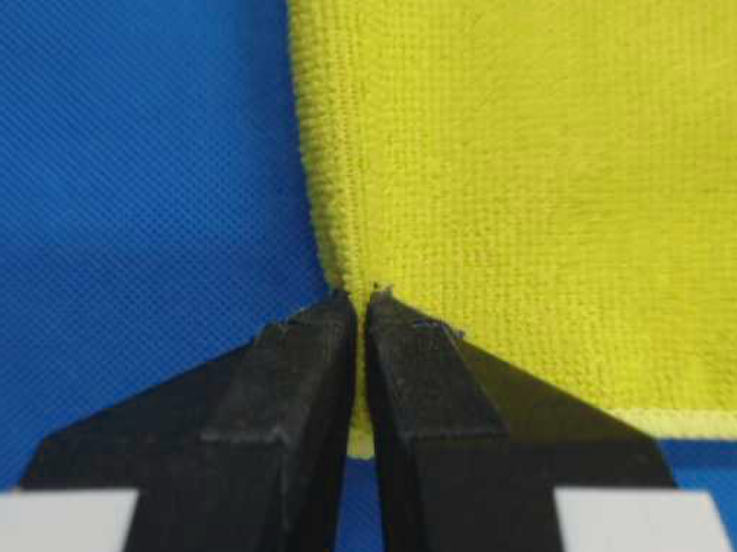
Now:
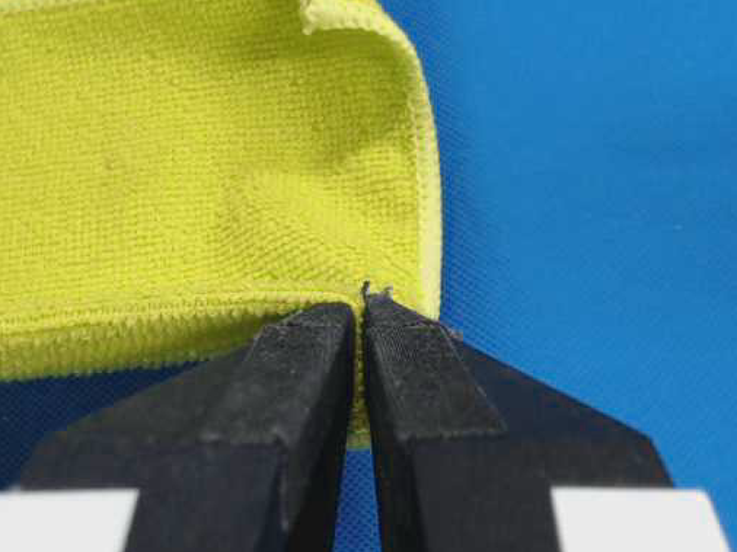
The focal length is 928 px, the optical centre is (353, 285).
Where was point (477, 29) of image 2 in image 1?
out of view
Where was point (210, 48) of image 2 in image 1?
out of view
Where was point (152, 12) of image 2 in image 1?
out of view
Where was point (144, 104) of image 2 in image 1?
out of view
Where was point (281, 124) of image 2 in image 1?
out of view
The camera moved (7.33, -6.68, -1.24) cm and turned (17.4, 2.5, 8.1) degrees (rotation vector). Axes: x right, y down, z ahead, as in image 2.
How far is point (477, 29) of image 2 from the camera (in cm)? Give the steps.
In image 1: out of view, so can't triangulate
Depth ≈ 18.7 cm
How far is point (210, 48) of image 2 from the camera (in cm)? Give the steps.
In image 1: out of view, so can't triangulate
Depth ≈ 17.8 cm
